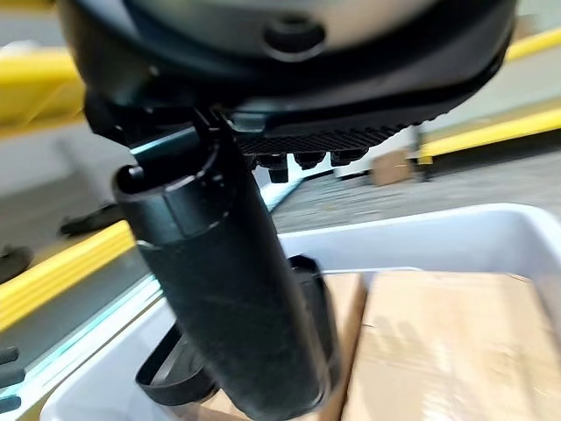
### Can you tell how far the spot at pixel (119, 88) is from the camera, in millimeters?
~51 mm

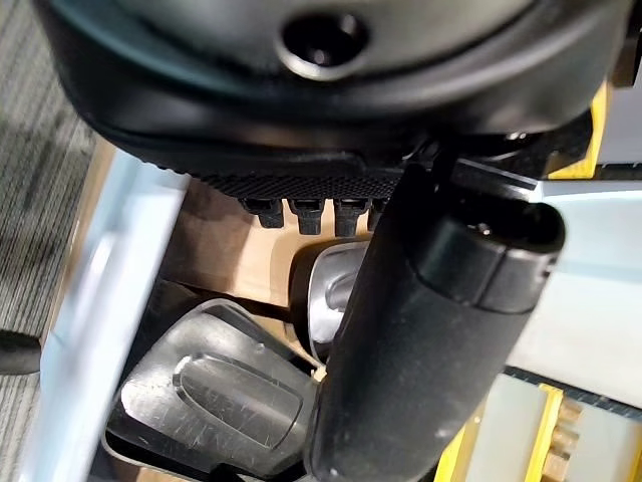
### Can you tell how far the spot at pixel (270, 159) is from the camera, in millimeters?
~64 mm

